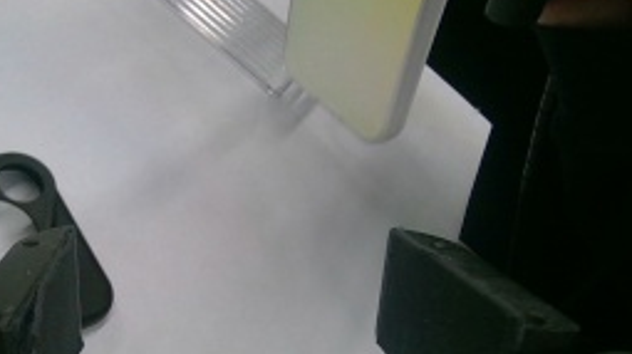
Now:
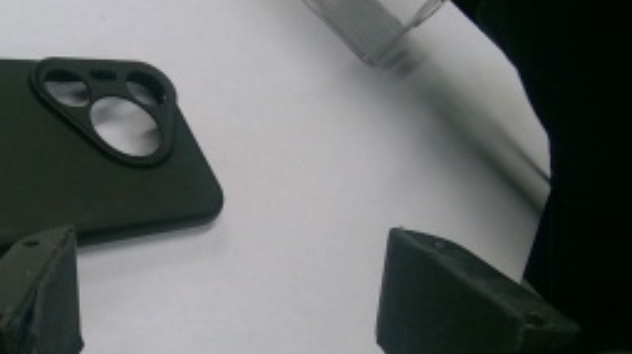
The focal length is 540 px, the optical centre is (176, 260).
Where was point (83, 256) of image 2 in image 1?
out of view
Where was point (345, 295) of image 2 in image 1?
out of view
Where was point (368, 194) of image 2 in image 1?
[278, 244]
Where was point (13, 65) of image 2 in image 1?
out of view
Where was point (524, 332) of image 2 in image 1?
on the gripper
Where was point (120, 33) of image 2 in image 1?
out of view
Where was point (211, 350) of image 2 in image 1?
out of view
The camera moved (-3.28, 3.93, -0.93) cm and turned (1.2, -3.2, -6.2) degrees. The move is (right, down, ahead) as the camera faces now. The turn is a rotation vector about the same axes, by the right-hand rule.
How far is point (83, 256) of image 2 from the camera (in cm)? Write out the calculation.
Same point in image 1: out of view, so can't triangulate
Estimated depth ≈ 18.2 cm
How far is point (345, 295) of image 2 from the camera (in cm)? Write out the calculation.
Same point in image 1: out of view, so can't triangulate
Estimated depth ≈ 23.6 cm
